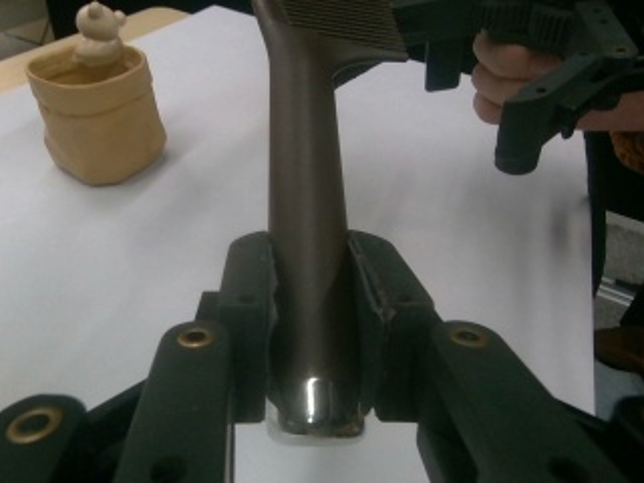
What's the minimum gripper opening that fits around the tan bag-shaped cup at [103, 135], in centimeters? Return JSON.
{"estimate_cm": 7.2}
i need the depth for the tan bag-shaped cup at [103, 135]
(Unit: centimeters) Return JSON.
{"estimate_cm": 28.6}
